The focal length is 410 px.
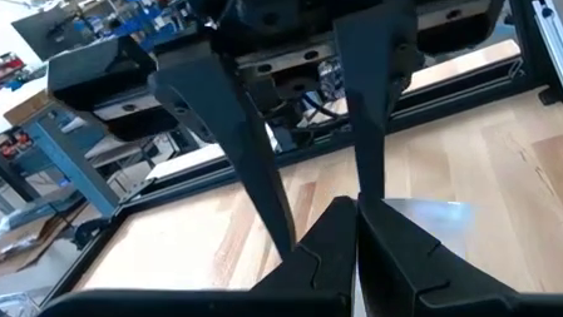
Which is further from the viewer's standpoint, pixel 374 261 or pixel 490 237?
pixel 490 237

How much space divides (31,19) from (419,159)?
14.567 ft

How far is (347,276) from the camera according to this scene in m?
0.063

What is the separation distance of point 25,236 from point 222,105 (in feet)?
8.250

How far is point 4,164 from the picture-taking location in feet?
8.488

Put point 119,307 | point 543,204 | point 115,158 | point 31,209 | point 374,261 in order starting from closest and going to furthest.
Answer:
point 119,307 < point 374,261 < point 543,204 < point 115,158 < point 31,209

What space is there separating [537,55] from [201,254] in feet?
1.654

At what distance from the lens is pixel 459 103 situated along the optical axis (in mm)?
534

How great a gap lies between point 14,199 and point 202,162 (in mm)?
2577

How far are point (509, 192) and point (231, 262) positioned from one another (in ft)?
1.090

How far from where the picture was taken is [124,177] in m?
2.012

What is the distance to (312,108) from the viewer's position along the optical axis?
26.79 inches

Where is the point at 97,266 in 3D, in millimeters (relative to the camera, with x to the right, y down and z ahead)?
(-298, 175, 696)

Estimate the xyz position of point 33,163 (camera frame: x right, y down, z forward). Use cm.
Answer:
(-151.7, 2.7, 262.7)

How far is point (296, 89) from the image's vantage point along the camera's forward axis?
0.642ft

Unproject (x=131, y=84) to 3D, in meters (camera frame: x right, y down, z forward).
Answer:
(-0.062, -0.031, 0.173)

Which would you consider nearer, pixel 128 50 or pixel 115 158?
pixel 128 50

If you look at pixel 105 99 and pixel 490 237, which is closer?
pixel 105 99

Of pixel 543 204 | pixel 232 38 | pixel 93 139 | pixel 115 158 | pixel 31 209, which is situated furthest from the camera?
pixel 31 209

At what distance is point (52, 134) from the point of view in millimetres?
1465

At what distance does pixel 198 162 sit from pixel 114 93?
65.6cm

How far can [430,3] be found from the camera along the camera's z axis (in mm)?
146

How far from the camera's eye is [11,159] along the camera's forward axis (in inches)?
103.73
